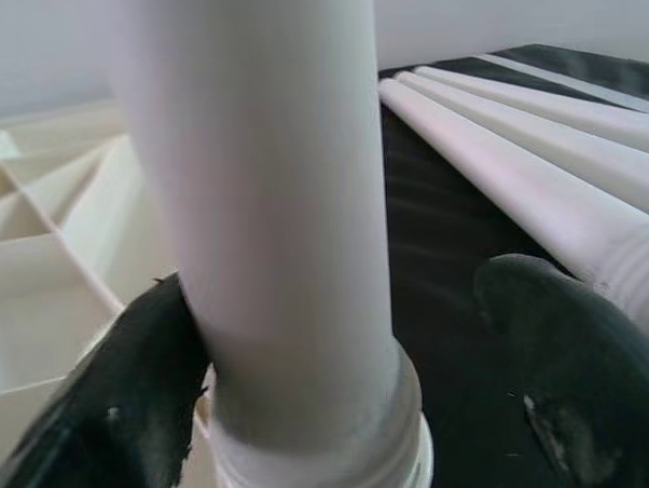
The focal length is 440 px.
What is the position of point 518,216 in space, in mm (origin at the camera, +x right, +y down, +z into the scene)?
(117, -17, 265)

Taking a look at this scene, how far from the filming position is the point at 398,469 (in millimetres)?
80

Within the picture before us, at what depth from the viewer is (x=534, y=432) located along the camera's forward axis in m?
0.079

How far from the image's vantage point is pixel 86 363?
0.204 feet

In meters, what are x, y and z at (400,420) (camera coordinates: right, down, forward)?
(0.014, 0.033, 0.082)

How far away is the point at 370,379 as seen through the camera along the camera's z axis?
2.98 inches

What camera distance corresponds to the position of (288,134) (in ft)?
0.182

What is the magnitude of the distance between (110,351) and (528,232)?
0.246m

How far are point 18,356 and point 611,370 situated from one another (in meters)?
0.246

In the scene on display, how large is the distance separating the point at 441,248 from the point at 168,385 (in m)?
0.226

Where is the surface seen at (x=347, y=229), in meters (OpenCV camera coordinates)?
(0.003, -0.002, 0.063)

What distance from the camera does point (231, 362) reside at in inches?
2.86

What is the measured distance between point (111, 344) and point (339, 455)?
0.042 metres

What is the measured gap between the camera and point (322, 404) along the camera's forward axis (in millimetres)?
73

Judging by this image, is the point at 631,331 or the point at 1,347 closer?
the point at 631,331

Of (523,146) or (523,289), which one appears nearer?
(523,289)

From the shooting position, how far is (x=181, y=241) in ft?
0.215

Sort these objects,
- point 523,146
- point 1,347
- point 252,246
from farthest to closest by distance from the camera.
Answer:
point 523,146 > point 1,347 > point 252,246

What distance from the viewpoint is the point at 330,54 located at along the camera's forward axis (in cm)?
5.4

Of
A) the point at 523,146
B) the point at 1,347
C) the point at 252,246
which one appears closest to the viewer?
the point at 252,246
